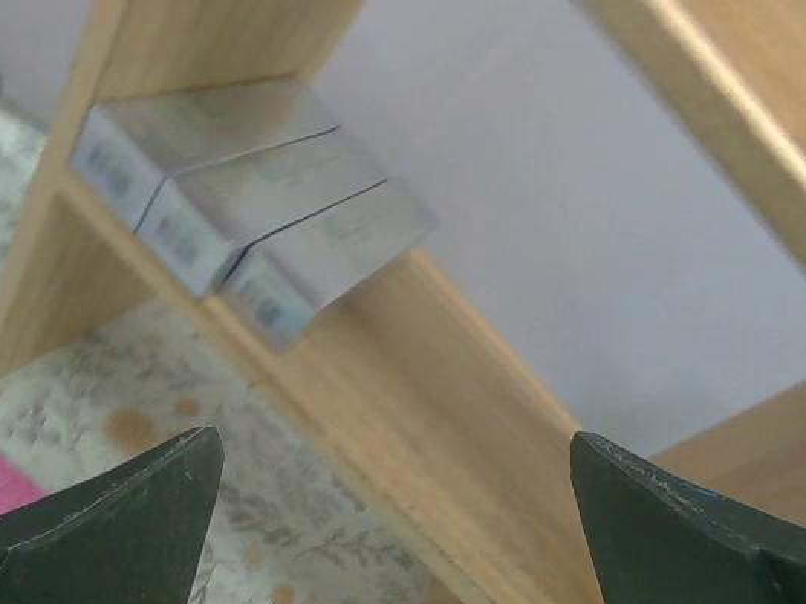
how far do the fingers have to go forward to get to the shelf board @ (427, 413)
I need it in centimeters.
12.4 cm.
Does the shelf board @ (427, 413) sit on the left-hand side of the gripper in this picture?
No.
